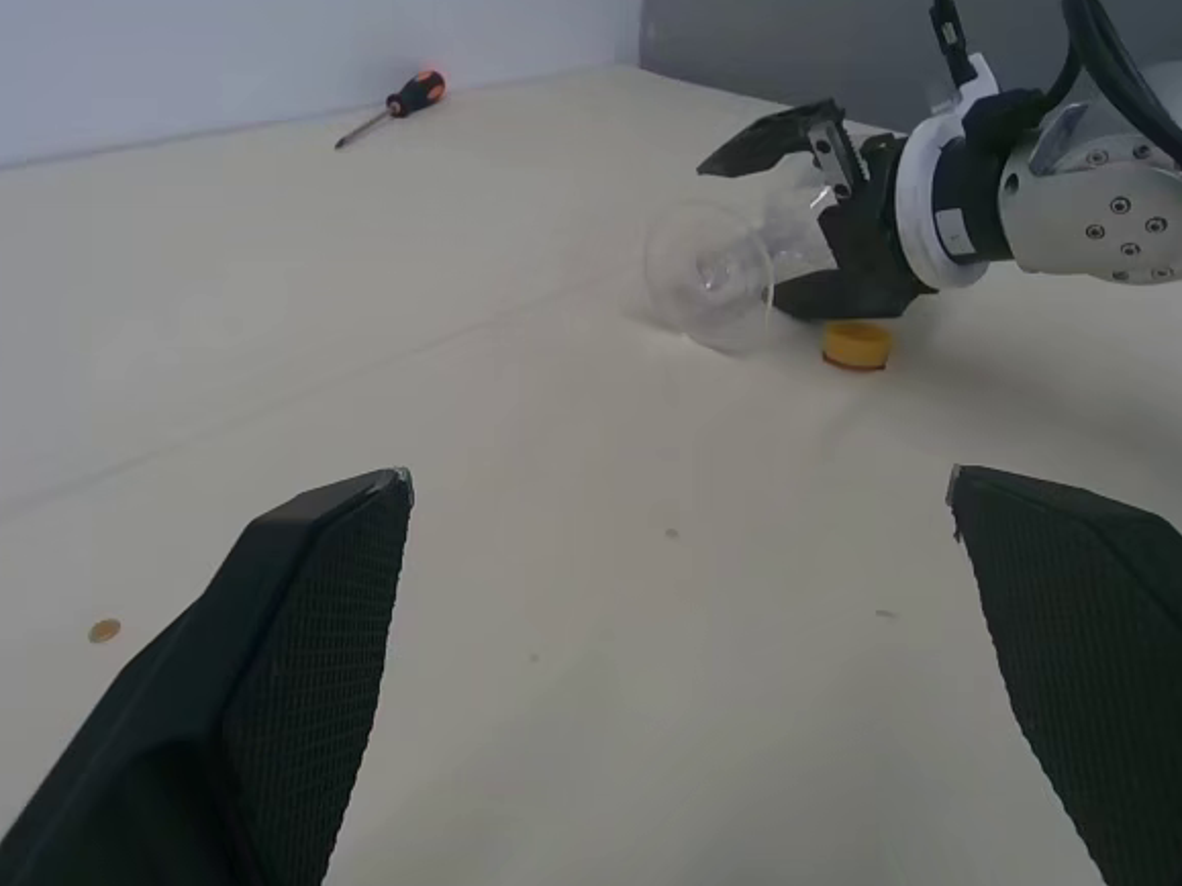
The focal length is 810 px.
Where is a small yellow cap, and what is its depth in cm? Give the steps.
Location: (854, 348)
Edges: (821, 347), (891, 347)
Apparent size = 891 - 821 = 70 px
Actual size: about 3.0 cm
Depth = focal length * actual size / apparent size = 810 * 3.0 / 70 = 34.7 cm
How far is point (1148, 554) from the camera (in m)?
0.071
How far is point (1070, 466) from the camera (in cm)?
29.7
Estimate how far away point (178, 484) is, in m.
0.284
